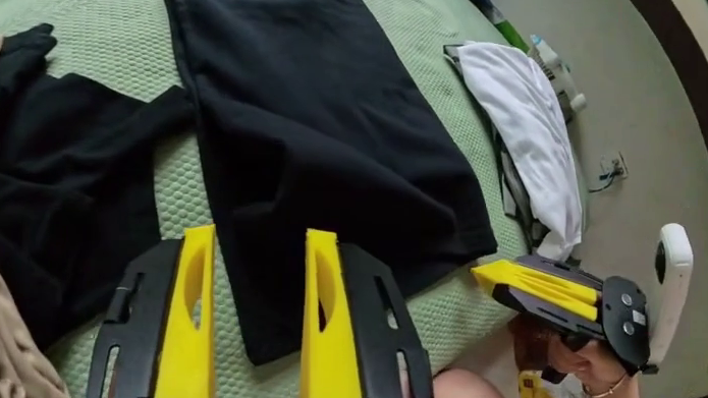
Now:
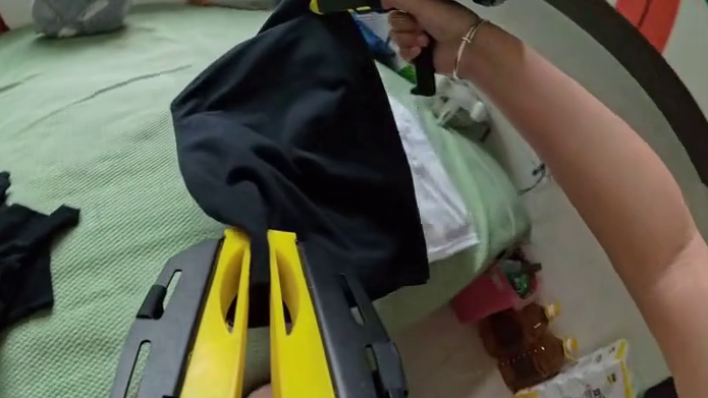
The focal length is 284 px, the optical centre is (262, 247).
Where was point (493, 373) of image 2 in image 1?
[508, 349]
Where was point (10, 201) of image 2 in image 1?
[58, 70]
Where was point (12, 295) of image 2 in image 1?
[75, 266]
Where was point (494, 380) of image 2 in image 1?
[507, 356]
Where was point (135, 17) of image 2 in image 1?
out of view
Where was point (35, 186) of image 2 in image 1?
[104, 51]
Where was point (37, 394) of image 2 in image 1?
out of view
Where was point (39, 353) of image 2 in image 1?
hidden
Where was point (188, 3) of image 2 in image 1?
out of view
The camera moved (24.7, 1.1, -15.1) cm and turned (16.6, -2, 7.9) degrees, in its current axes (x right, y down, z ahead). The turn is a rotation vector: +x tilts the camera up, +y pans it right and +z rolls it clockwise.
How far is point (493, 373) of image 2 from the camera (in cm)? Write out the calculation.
Same point in image 1: (508, 349)
Lens distortion: too large to triangulate
Depth by eye: about 95.4 cm
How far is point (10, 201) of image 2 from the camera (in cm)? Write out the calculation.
Same point in image 1: (58, 70)
Lens distortion: too large to triangulate
Depth by eye: about 38.9 cm
